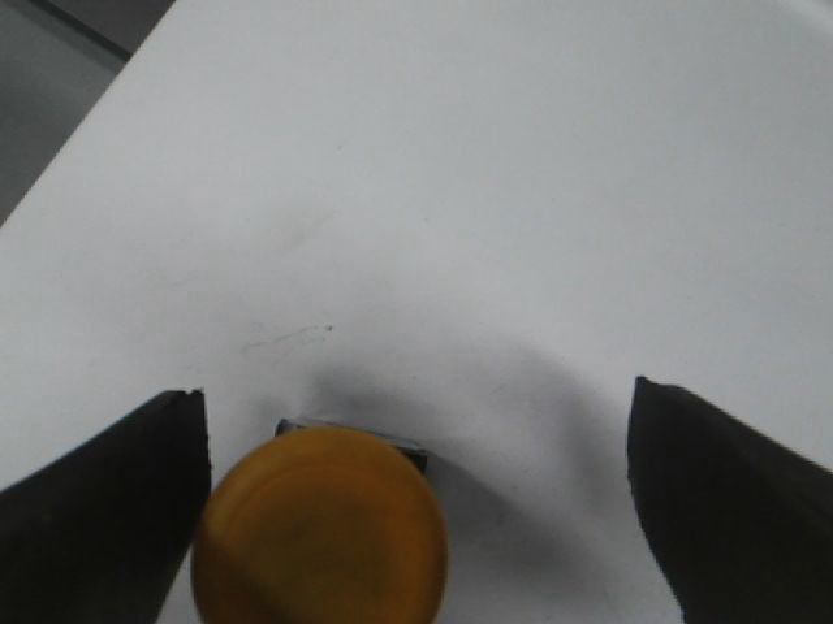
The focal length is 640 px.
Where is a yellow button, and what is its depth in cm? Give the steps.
Pixel: (322, 529)
Edges: (201, 525), (444, 525)
Size in the image = 444 - 201 = 243 px
Real size: about 3.7 cm
Depth = focal length * real size / size in the image = 640 * 3.7 / 243 = 9.7 cm
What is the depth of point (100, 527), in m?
0.075
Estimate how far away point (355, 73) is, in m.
0.191
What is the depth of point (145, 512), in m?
0.086
